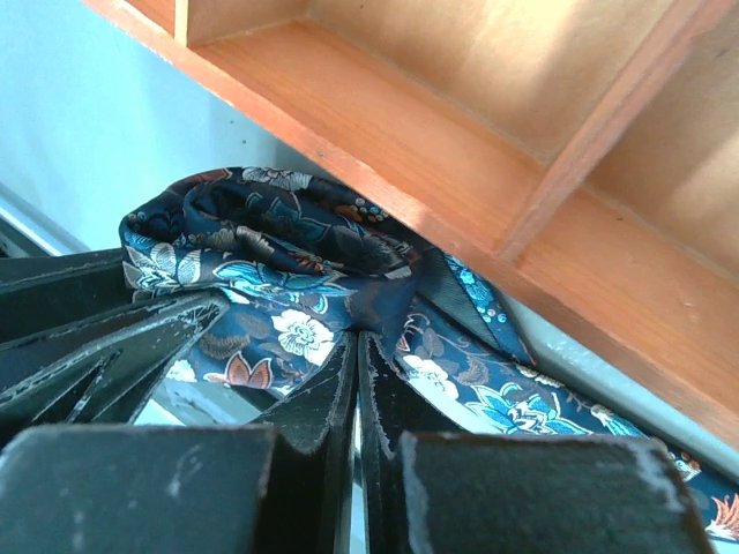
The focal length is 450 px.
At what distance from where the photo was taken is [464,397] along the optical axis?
6.50 inches

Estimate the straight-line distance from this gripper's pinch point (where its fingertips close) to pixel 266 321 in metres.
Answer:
0.032

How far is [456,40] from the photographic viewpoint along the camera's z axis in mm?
112

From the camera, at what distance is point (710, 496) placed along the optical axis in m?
0.143

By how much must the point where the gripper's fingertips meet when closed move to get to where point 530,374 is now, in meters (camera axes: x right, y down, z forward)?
(0.059, 0.012, 0.006)

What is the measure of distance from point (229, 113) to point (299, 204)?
55mm

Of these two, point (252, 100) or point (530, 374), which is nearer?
point (252, 100)

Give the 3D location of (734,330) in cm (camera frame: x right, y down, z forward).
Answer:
(8.0, 1.1, 9.7)

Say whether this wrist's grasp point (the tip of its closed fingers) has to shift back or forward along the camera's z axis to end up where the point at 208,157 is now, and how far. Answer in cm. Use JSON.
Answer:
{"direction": "forward", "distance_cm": 4.3}

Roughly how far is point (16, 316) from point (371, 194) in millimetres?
112

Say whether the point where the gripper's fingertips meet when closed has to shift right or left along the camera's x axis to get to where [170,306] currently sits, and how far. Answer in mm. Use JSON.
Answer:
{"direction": "left", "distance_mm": 58}

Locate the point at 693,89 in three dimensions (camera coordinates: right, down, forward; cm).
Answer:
(6.8, -4.0, 9.4)

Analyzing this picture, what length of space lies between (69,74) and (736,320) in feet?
0.885

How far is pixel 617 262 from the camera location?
0.326ft

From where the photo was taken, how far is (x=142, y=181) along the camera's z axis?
0.751 ft

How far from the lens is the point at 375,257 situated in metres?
0.142

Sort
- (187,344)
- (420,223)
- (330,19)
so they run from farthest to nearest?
(187,344), (330,19), (420,223)

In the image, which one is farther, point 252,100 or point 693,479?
point 693,479

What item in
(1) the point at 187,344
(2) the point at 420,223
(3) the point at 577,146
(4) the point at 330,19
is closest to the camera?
(3) the point at 577,146

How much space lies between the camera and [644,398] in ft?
0.479

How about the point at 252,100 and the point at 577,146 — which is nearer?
the point at 577,146

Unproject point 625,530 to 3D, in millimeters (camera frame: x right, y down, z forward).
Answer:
(17, 16, 29)

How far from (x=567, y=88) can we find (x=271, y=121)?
69 mm

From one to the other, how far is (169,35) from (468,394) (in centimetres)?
14.1

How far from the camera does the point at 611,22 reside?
9.4 centimetres

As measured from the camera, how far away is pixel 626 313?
0.089 metres

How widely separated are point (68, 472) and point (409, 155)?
0.279 ft
